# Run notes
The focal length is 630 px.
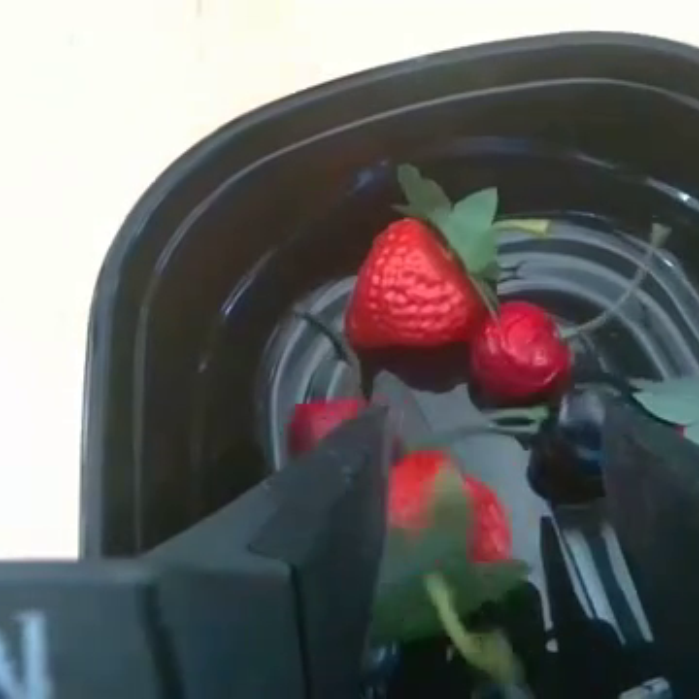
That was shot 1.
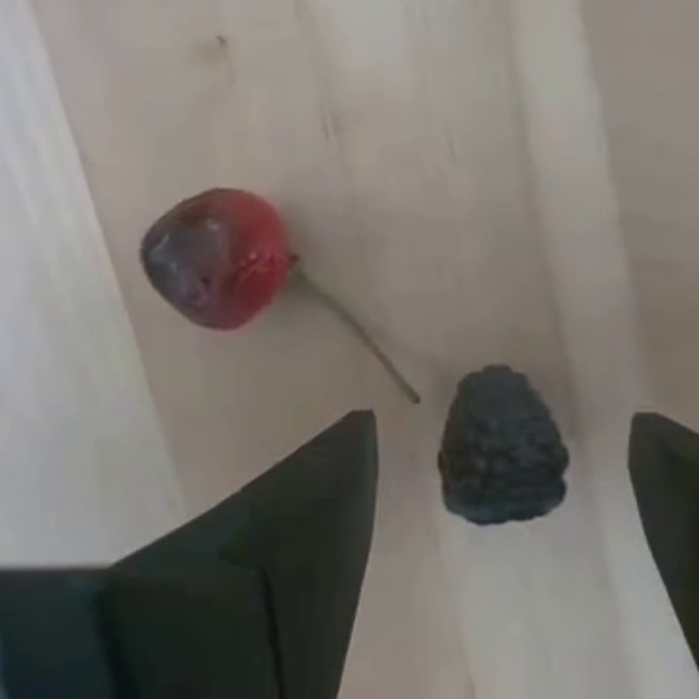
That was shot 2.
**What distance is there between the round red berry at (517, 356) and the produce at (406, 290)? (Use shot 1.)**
Measured point to point, the round red berry at (517, 356) and the produce at (406, 290) are 2.9 cm apart.

